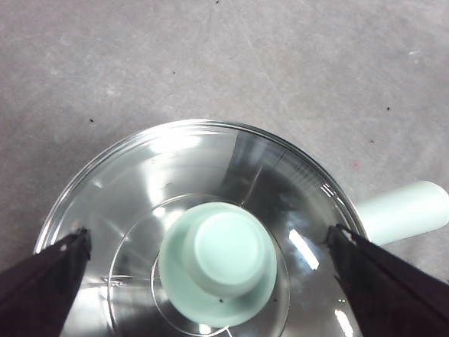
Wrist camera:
**Along the tool's pointing axis, how far past the tip is the lid at x=173, y=168 (centimeters)? Format: JSON**
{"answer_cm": 8.4}

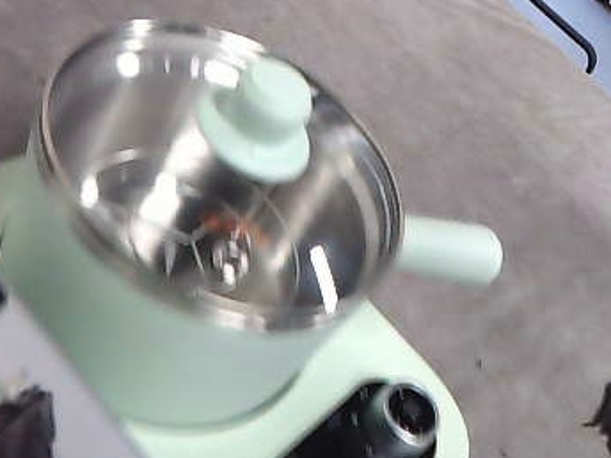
**Along the tool's pointing axis, how far past the tip is the lid at x=214, y=171 (centimeters)? Format: JSON**
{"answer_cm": 19.3}

